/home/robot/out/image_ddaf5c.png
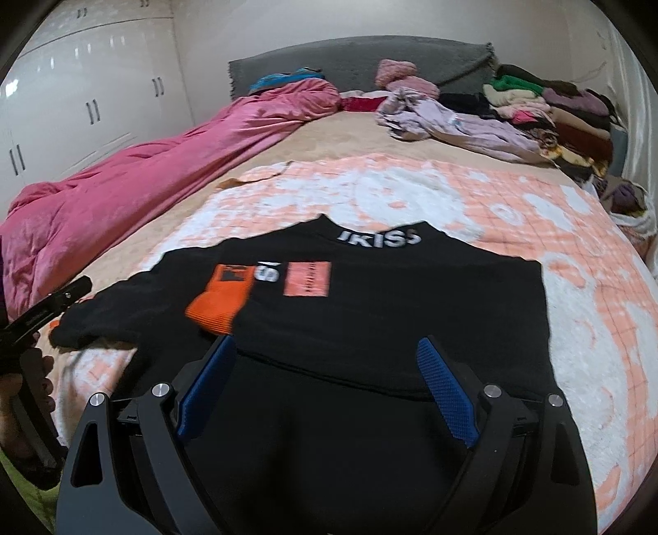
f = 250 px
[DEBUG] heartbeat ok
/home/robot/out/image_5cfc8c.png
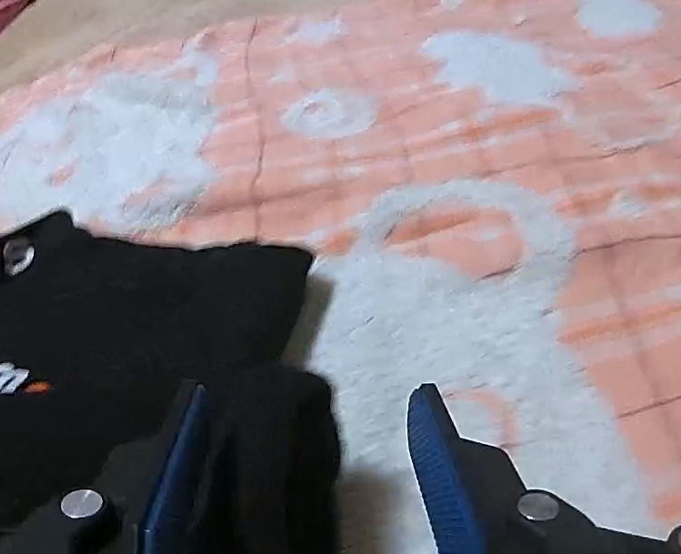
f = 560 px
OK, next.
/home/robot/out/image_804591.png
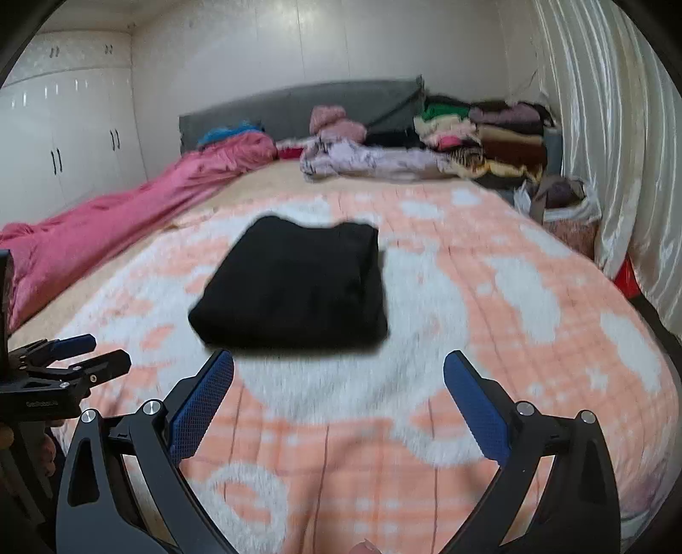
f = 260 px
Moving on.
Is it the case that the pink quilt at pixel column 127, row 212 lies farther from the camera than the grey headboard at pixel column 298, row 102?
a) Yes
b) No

b) No

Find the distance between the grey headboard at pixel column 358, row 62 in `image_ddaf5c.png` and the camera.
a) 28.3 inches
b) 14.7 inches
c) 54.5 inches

c) 54.5 inches

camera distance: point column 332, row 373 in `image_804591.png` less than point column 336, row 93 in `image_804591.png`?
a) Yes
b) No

a) Yes

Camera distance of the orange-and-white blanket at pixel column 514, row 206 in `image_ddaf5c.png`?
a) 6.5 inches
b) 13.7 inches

b) 13.7 inches

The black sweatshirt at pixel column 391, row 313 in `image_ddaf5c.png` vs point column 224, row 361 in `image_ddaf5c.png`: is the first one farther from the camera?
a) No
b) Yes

b) Yes

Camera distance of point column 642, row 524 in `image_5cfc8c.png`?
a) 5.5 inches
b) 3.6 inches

a) 5.5 inches

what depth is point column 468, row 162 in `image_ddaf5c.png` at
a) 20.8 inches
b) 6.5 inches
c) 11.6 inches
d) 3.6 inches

a) 20.8 inches

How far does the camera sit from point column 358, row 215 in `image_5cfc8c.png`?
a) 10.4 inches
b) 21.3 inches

a) 10.4 inches

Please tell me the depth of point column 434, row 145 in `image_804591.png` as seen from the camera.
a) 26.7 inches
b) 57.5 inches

b) 57.5 inches

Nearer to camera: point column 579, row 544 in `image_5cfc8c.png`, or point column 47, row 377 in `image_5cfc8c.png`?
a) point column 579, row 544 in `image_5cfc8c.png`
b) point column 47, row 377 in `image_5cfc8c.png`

a) point column 579, row 544 in `image_5cfc8c.png`

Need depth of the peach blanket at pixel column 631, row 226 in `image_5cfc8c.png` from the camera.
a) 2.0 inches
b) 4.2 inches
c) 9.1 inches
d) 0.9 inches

c) 9.1 inches

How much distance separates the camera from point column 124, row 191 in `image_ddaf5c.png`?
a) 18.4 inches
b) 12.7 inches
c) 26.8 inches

a) 18.4 inches

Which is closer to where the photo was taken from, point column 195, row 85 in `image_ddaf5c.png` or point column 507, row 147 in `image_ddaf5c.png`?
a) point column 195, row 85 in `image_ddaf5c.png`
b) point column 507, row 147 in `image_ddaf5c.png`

b) point column 507, row 147 in `image_ddaf5c.png`

